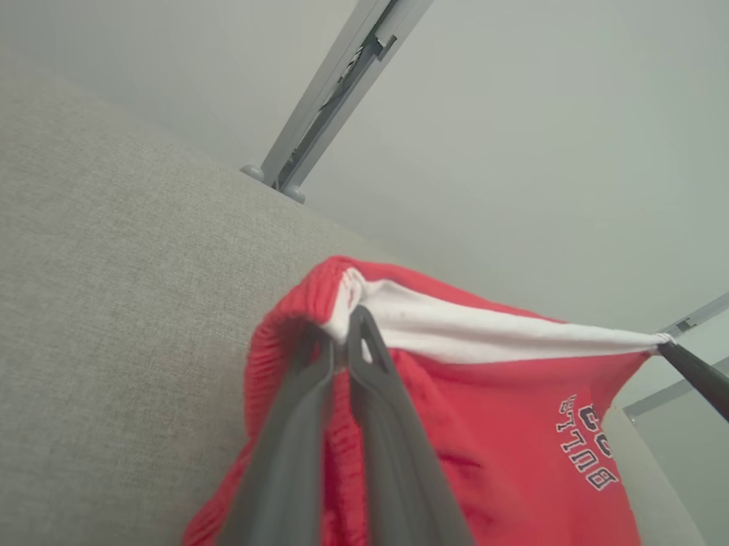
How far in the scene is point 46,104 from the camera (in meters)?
0.21

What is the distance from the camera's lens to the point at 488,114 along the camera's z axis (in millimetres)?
586

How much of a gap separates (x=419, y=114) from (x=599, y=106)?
0.28 metres

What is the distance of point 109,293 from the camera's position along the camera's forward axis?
0.15 m

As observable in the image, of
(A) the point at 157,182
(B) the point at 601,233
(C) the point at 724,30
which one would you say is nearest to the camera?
(A) the point at 157,182

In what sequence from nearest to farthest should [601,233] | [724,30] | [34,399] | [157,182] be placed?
[34,399], [157,182], [724,30], [601,233]

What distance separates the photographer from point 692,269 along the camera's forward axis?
840 mm

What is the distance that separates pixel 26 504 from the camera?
9.5cm

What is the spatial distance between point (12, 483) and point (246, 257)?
15.3cm

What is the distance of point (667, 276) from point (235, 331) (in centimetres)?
100.5

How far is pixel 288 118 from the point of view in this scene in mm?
552

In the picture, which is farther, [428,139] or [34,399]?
[428,139]

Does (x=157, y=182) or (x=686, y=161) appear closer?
(x=157, y=182)

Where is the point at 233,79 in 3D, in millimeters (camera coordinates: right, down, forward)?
(-178, -264, 505)

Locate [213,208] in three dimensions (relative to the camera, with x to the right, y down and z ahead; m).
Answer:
(-0.100, -0.043, 0.246)

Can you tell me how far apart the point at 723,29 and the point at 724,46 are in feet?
0.09

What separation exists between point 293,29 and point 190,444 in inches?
20.06

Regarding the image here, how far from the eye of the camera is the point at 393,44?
0.51 meters

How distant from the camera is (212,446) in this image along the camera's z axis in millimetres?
139

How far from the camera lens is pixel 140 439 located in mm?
125

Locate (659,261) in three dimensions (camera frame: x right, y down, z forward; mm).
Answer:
(640, -25, 818)

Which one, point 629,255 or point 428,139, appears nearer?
point 428,139

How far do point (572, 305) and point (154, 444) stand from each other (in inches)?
37.61
